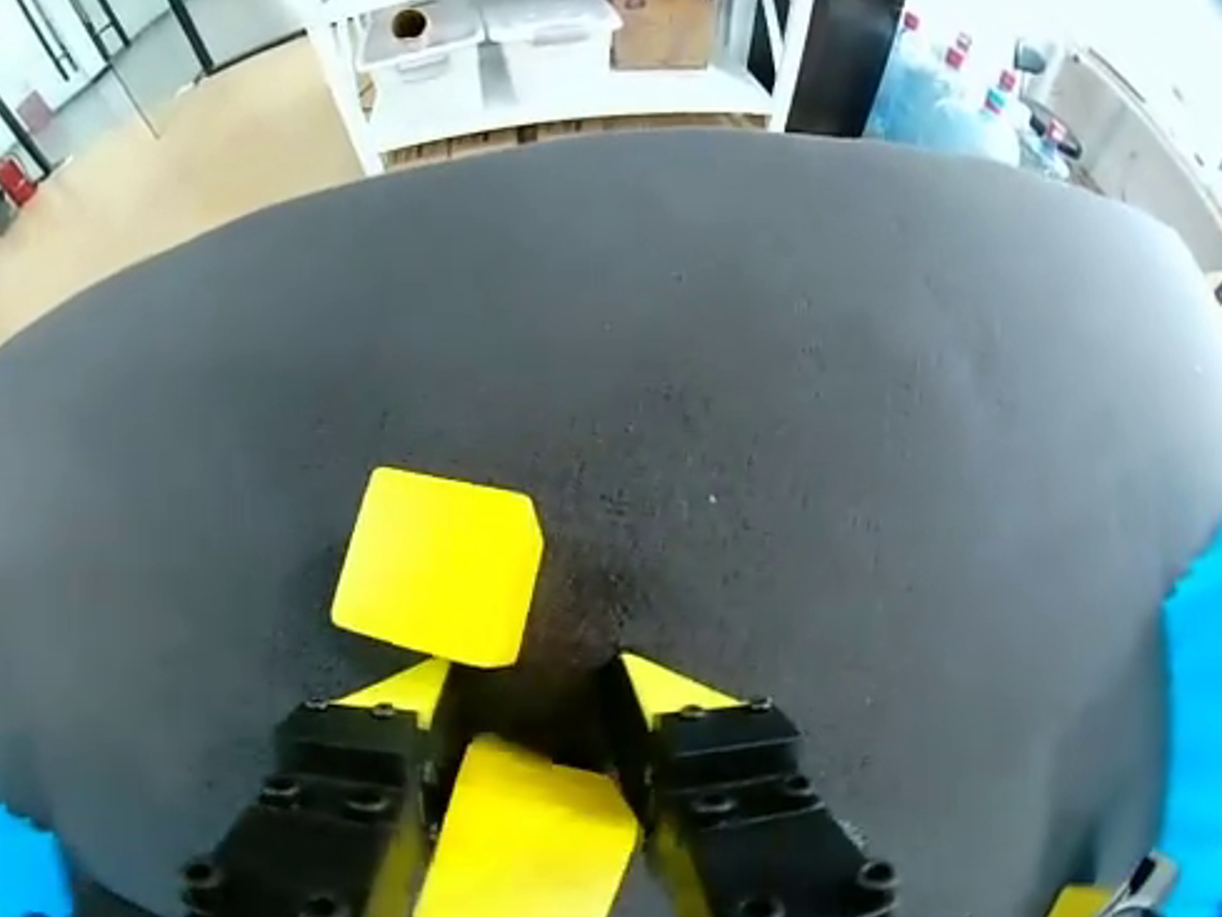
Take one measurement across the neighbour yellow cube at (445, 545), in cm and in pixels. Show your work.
Physical size ≈ 3.0 cm
Edges: (419, 651), (462, 482)
Apparent size = √((462 − 419)² + (651 − 482)²) = 174 px
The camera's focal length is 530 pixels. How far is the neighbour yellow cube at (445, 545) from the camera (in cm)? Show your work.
Depth = focal length × physical size / apparent size = 530 × 3.0 / 174 = 9.1 cm
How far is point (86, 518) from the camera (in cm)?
12.8
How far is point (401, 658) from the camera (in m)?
0.109
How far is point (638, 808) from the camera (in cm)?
7.9
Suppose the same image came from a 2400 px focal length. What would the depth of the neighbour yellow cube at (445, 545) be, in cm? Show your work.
Depth = focal length × physical size / apparent size = 2400 × 3.0 / 174 = 41.4 cm
